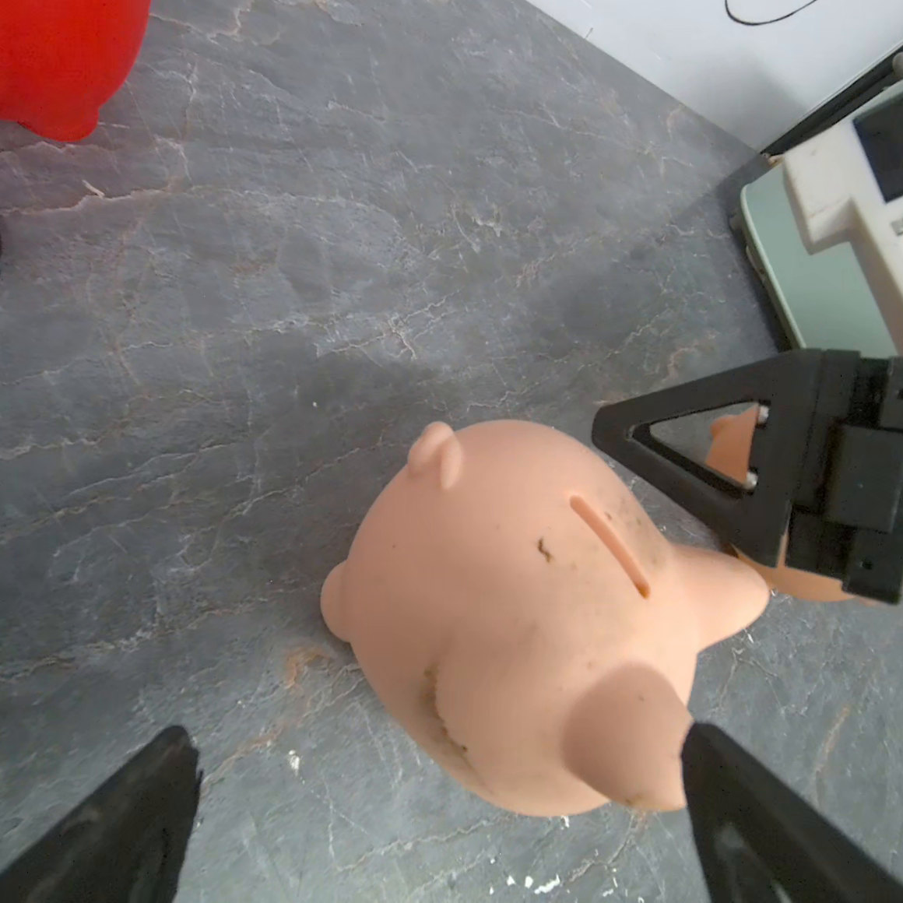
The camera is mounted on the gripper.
lateral and vertical TCP move to the red piggy bank at <14, 44>: Left 0.110 m, then up 0.113 m.
fingertip approach distance the peach-tan piggy bank at <522, 613>: 0.033 m.
the red piggy bank at <14, 44> approach-axis distance ahead of gripper: 0.103 m.
left/right shift for the peach-tan piggy bank at <522, 613>: Right 0.021 m.
